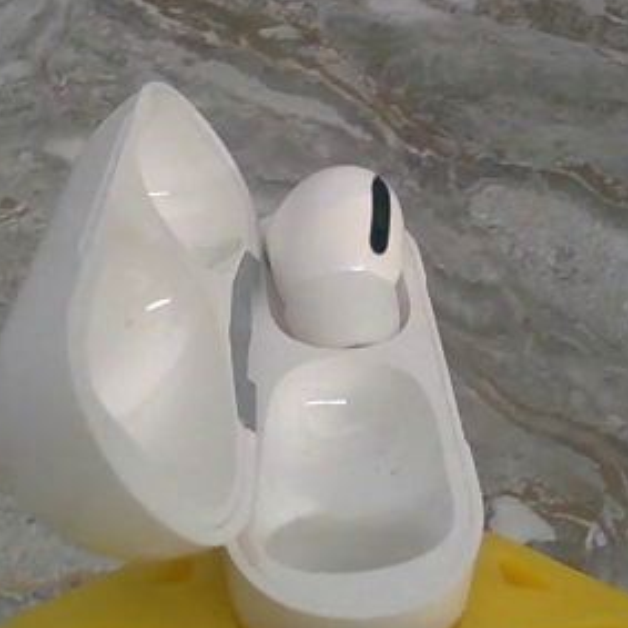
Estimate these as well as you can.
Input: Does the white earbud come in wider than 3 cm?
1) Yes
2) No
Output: 2
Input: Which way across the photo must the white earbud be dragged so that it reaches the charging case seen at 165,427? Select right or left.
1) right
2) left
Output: 2
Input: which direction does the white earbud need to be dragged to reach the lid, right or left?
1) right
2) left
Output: 2
